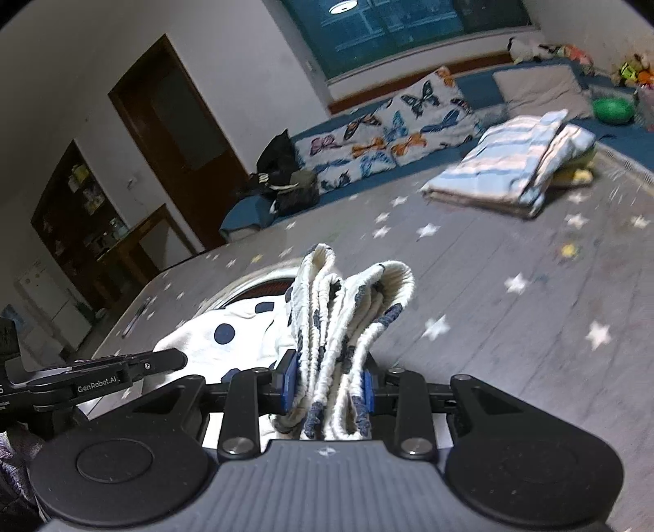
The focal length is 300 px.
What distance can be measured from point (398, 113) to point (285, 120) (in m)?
0.822

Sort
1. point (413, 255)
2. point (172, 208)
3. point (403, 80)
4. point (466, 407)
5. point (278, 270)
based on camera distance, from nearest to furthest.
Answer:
point (466, 407)
point (413, 255)
point (278, 270)
point (403, 80)
point (172, 208)

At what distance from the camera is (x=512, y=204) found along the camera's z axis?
30.5cm

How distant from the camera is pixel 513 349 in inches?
7.83

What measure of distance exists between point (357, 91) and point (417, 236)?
7.645 ft

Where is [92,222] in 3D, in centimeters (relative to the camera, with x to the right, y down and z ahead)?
(-290.1, -75.0, 290.8)

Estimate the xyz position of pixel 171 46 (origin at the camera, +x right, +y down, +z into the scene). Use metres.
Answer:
(-1.182, -1.806, 1.573)

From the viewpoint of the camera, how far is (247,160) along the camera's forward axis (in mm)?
2191

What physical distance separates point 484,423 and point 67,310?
5.033 m

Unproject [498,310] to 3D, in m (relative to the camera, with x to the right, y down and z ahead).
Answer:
(0.149, 0.024, 0.233)

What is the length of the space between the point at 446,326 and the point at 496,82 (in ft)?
6.298

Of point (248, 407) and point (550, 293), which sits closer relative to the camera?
point (248, 407)

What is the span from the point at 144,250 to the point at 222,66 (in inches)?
83.73

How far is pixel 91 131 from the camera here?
2.086m

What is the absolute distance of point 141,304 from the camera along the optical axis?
728 millimetres

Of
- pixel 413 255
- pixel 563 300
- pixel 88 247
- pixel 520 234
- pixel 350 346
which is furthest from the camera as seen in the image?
pixel 88 247

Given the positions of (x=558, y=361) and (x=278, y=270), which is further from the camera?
(x=278, y=270)

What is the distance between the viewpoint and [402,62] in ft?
6.296

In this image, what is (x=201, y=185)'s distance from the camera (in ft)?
8.308

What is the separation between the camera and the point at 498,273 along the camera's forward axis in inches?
10.43

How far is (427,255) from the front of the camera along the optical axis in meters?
0.338

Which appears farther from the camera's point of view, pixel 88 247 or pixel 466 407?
pixel 88 247

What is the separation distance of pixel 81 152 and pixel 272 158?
92.11 inches
